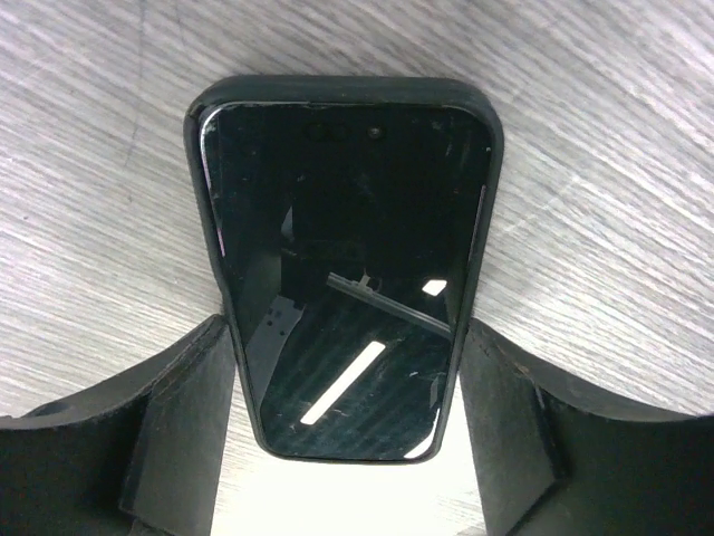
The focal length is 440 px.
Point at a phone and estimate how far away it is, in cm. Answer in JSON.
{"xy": [346, 190], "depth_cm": 11.0}
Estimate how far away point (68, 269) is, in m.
0.140
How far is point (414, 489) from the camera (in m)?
0.221
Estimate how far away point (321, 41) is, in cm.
9.9
